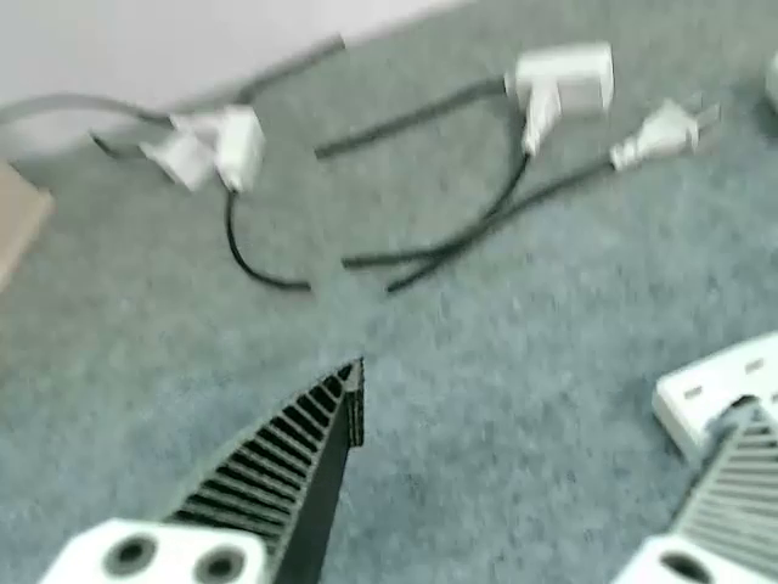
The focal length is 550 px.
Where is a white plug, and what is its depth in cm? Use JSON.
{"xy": [241, 139], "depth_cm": 36.5}
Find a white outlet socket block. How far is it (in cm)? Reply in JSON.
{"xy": [693, 396], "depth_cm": 18.2}
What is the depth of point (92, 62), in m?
0.46
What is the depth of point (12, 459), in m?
0.31
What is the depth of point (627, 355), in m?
0.22
